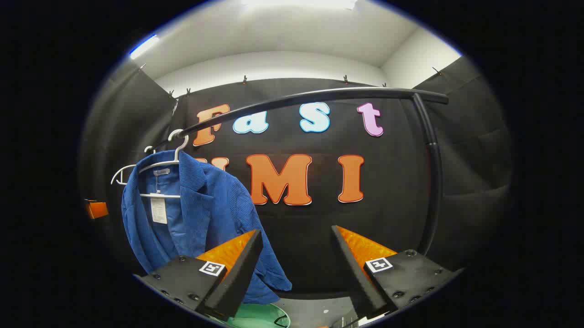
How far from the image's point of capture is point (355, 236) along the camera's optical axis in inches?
4.47

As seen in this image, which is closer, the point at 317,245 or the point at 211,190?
the point at 211,190

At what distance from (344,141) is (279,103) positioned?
0.718m

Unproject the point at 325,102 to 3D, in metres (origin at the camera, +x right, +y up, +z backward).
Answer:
(0.218, 0.495, -0.869)

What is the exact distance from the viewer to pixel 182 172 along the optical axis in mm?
278

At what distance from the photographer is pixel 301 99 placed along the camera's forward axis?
19.2cm

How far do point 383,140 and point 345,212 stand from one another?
597 mm

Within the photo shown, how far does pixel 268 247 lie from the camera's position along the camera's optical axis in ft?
1.252

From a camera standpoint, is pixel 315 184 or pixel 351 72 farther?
pixel 351 72

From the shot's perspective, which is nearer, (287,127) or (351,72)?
(287,127)

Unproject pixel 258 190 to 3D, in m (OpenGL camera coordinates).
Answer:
(-0.202, -0.152, -0.804)

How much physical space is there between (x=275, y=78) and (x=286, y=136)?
23.80 inches

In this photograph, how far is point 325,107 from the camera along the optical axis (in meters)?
0.862

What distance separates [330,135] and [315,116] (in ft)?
0.553

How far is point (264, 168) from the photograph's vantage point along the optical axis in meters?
0.819

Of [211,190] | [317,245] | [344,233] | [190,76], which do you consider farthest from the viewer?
[190,76]

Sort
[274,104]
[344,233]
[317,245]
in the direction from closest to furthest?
[344,233]
[274,104]
[317,245]

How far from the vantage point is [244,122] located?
87.2 centimetres

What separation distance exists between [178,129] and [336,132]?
4.016ft

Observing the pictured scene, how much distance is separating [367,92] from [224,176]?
14.63 inches

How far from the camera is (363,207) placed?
789mm

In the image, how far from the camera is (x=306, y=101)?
0.193 meters

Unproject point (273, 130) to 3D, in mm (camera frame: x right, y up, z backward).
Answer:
(-124, 255, -857)
